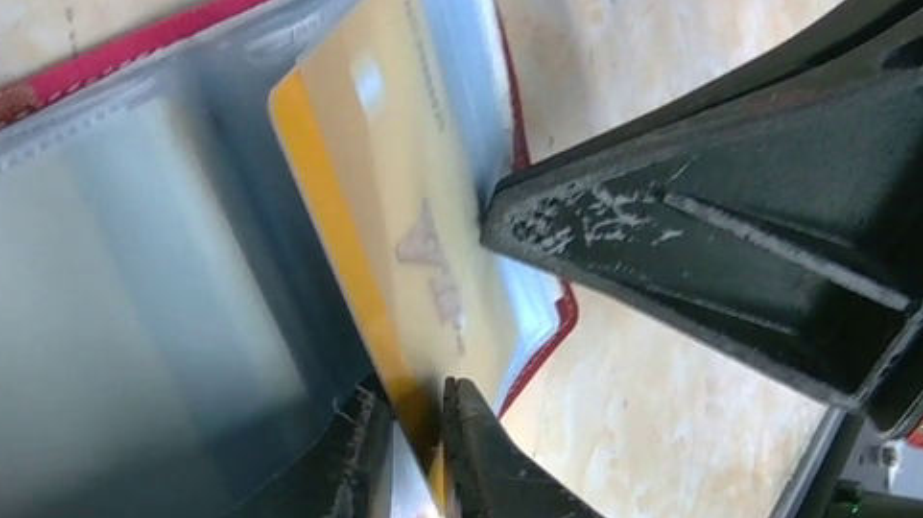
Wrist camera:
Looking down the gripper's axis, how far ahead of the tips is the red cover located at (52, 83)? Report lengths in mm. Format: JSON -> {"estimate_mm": 11}
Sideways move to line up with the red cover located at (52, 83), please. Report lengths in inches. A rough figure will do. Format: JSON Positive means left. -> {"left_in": 2}
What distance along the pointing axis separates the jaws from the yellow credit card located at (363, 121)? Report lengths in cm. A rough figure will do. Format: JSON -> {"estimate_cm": 2}
